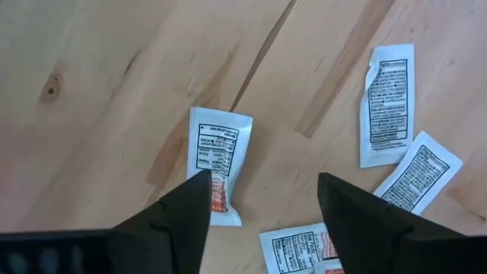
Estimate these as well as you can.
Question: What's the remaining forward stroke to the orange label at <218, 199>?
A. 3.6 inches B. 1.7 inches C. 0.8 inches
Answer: C

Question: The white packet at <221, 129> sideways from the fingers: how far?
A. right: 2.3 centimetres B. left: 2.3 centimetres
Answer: B

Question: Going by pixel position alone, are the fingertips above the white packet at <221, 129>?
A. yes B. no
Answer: B

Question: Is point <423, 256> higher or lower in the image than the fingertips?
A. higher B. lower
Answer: B

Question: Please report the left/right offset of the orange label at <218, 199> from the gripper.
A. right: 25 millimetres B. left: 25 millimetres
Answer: B

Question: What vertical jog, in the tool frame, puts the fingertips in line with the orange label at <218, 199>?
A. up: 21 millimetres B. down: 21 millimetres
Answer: B

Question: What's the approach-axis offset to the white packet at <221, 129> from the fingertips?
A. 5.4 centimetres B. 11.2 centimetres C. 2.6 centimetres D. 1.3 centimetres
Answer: C

